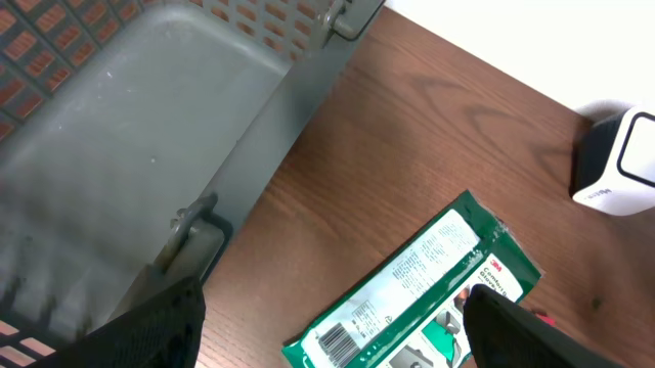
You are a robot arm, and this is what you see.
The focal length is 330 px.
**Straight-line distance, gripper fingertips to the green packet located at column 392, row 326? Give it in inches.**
Looks like 11.6 inches.

